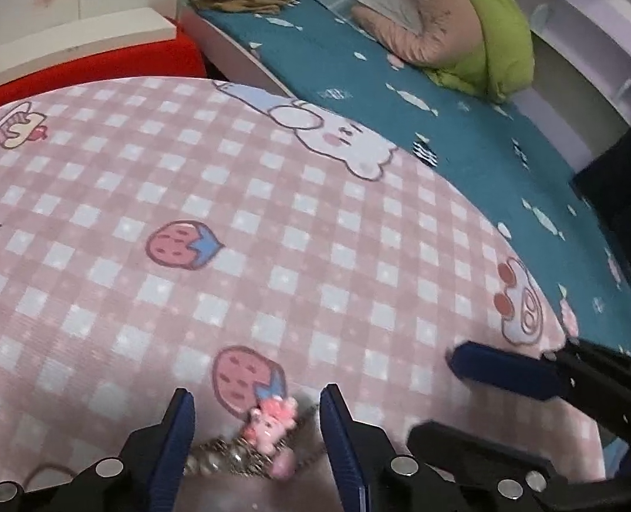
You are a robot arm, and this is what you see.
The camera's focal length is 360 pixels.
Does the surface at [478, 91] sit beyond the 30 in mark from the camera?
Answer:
Yes.
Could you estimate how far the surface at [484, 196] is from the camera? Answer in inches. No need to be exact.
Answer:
32 in.
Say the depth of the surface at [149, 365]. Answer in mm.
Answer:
119 mm.
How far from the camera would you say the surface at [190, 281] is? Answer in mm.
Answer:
143 mm.
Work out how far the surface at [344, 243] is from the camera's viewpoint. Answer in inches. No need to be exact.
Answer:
7 in.
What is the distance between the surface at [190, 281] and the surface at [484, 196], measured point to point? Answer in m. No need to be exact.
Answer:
0.83 m.
